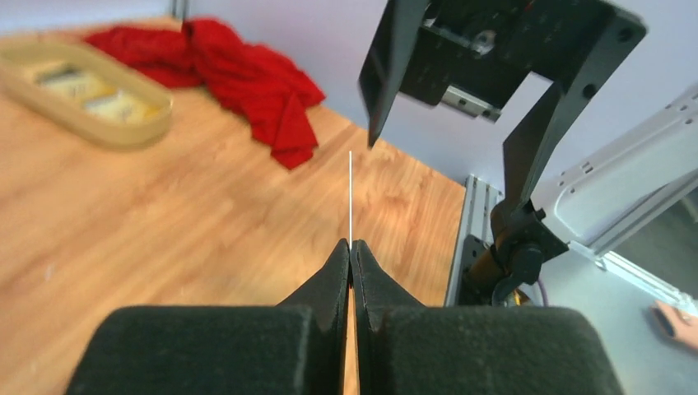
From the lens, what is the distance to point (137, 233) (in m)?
0.356

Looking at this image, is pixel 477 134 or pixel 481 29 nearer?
pixel 481 29

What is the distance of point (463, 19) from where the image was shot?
8.81 inches

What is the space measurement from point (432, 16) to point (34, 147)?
429mm

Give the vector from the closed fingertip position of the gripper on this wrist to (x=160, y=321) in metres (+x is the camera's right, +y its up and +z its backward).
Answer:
(-0.018, 0.007, 0.116)

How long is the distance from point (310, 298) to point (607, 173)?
38.5 cm

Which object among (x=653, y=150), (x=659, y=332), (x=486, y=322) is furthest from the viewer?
(x=659, y=332)

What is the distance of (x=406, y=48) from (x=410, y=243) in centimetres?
35.5

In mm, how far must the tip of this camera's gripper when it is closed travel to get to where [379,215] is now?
387

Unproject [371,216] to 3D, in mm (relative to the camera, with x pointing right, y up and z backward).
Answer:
(24, -23, -523)

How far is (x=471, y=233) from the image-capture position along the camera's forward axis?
1.950 ft

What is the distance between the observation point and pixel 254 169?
49.5cm

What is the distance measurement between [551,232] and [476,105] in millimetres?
210

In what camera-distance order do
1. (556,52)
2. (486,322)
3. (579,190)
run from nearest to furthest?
1. (486,322)
2. (556,52)
3. (579,190)

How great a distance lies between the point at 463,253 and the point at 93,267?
0.458 m

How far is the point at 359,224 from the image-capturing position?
50.3cm

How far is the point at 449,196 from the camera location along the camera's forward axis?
657mm

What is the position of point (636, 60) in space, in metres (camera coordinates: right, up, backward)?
(0.448, 0.224, -0.559)

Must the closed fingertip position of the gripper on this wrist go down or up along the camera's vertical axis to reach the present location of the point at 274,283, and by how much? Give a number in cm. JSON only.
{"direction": "down", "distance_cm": 6.9}

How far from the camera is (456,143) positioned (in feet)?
2.394

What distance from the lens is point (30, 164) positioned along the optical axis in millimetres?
363

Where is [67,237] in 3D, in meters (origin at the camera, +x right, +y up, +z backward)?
(-0.266, -0.033, -0.325)

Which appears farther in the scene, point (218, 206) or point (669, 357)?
point (669, 357)

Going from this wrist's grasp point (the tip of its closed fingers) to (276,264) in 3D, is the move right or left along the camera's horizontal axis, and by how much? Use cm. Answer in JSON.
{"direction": "left", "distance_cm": 8.8}

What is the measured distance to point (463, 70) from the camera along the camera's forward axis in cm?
24.2

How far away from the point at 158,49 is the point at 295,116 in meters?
0.245

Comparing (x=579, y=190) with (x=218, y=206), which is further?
(x=218, y=206)
